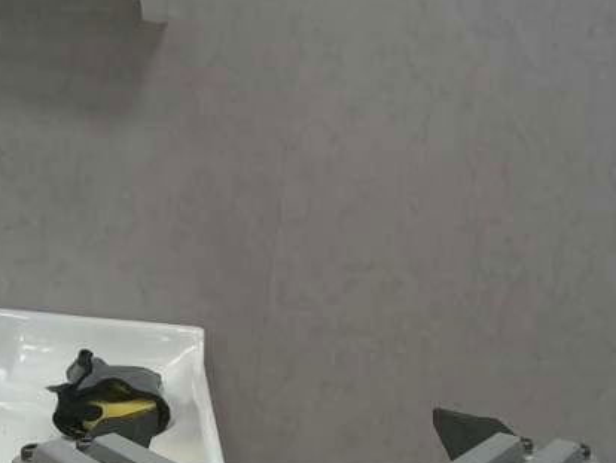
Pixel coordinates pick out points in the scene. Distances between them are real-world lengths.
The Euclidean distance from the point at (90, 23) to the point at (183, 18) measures 4.4 inches.
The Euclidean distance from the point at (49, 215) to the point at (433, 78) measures 20.6 inches.
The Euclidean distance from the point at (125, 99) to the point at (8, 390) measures 14.4 inches.
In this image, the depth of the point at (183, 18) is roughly 28.3 inches.
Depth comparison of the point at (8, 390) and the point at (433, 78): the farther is the point at (433, 78).
